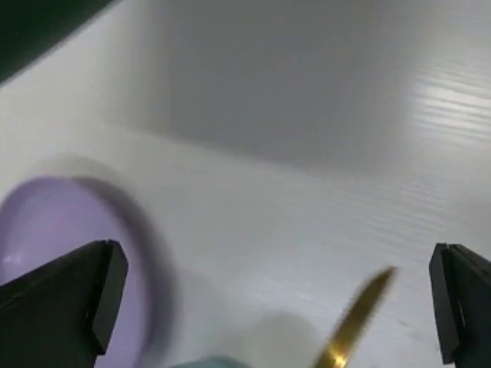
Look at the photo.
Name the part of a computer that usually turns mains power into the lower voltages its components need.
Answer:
The power supply unit.
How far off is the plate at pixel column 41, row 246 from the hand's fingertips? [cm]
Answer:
Approx. 43.0 centimetres.
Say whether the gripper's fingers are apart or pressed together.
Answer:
They're apart.
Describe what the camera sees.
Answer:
A pale, slightly shiny surface fills most of the view, with a rounded purple object at the left and a shiny gold-coloured strip at the bottom. Two black gripper fingers reach in from the left and right edges, part of a blue-grey object shows at the bottom, and a dark green shape covers the top left corner. The picture is rather blurry.
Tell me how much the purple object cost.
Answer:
The photo can't show its price.
